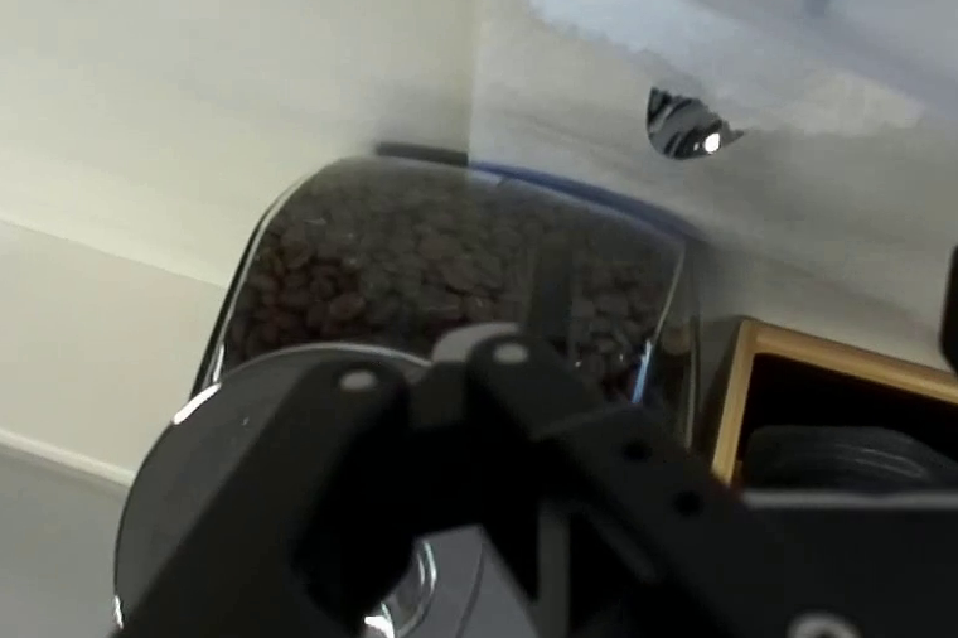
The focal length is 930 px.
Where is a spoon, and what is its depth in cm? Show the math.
Pixel: (682, 125)
Endpoints: (647, 119), (732, 141)
Size in pixels = sqrt((732 - 647)**2 + (141 - 119)**2) = 88 px
Physical size ~ 2.7 cm
Distance = focal length * physical size / size in pixels = 930 * 2.7 / 88 = 28.5 cm
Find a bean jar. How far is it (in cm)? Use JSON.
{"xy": [444, 280], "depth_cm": 27.4}
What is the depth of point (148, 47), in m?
0.351
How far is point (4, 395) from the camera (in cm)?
47.0
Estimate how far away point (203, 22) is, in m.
0.329
